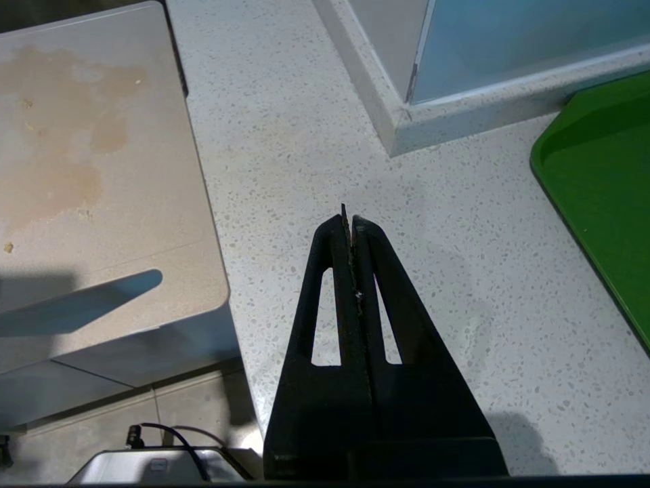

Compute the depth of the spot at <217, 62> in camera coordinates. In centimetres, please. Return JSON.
{"answer_cm": 45.1}
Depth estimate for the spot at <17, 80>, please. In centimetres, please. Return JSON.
{"answer_cm": 43.3}
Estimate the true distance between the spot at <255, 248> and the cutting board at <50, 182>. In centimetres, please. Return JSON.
{"answer_cm": 19.9}
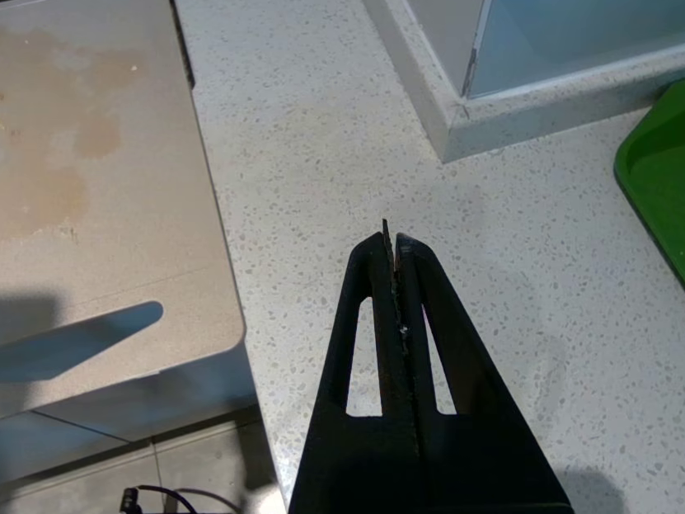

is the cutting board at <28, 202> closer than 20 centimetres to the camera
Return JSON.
{"answer": false}
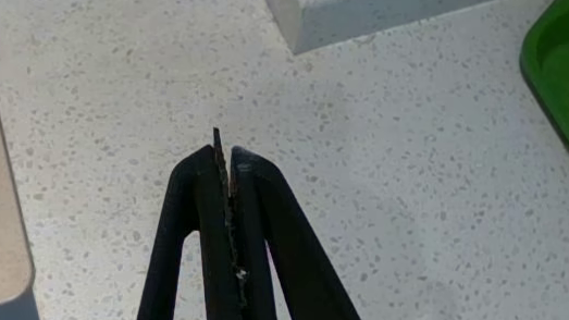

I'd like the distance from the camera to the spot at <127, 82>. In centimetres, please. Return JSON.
{"answer_cm": 38.2}
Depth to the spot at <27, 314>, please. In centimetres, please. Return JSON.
{"answer_cm": 34.0}
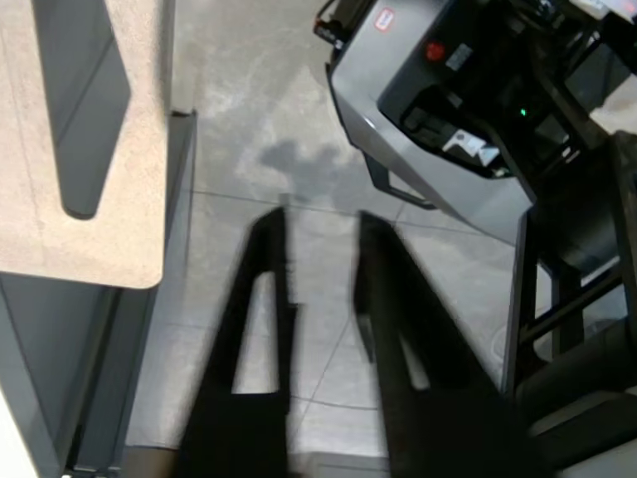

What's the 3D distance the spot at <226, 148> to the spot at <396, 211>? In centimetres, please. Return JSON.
{"answer_cm": 47.7}
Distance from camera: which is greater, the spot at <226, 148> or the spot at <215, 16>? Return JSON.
{"answer": "spot at <226, 148>"}
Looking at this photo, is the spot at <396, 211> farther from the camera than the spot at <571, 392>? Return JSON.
{"answer": true}
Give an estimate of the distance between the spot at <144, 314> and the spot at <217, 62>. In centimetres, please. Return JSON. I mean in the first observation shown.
{"answer_cm": 27.1}
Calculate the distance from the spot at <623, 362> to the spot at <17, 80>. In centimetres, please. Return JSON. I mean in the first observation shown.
{"answer_cm": 59.9}
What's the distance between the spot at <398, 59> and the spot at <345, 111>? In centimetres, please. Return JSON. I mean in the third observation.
{"answer_cm": 4.9}
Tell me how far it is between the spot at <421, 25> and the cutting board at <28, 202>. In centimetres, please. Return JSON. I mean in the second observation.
{"answer_cm": 31.7}
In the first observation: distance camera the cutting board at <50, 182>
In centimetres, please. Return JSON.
{"answer_cm": 38.1}
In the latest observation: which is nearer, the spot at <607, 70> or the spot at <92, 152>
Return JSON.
{"answer": "spot at <92, 152>"}
